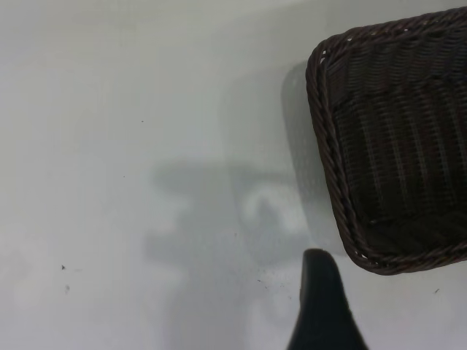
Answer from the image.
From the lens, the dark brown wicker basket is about 17.5 inches away.
